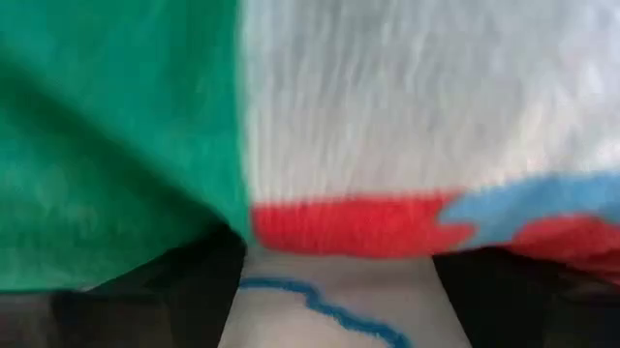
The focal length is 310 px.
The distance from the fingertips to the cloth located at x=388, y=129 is 5.9 centimeters.
